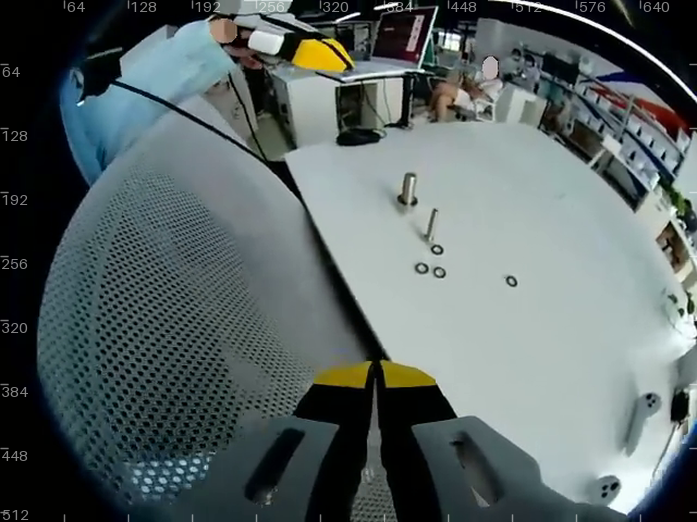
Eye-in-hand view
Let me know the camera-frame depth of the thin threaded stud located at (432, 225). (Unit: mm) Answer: 322
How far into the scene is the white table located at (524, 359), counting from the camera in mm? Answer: 222
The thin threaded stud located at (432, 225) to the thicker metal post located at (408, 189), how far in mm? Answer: 73
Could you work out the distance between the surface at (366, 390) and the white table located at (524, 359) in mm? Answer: 262
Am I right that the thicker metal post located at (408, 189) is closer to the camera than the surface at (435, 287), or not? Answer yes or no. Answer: no
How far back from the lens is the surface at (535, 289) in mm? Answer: 278
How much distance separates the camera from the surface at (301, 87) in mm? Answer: 1479
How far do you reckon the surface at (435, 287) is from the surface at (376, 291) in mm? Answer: 79
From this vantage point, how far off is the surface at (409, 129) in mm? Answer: 602
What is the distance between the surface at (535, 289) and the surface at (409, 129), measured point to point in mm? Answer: 565
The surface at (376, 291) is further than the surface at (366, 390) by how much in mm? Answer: 213
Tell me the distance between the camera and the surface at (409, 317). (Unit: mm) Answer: 273
